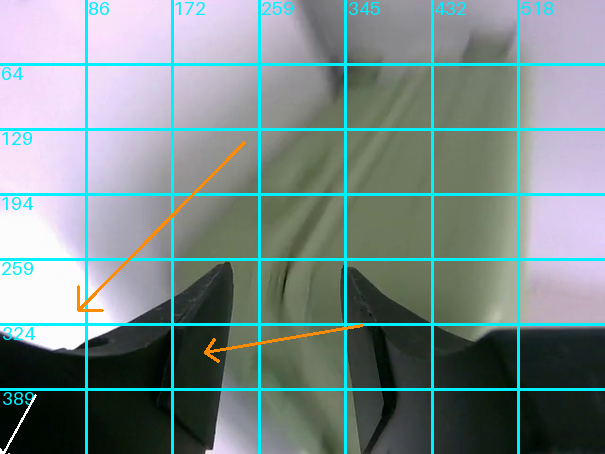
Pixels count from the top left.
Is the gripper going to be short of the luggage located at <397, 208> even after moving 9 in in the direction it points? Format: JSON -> {"answer": false}
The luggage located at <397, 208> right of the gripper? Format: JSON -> {"answer": true}
